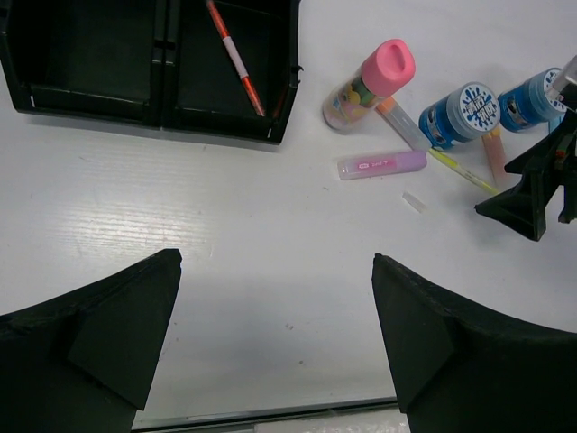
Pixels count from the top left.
The pink marker at [370, 166] is positioned to the gripper's right.
Along the tool axis, the orange marker at [219, 23] sits beyond the tool tip by 33.0 centimeters.
Lining my fingers up with the orange marker at [219, 23] takes a sideways move of 7.3 centimeters left.
To be level with the pink marker at [370, 166], the gripper must still advance 23.3 centimeters.
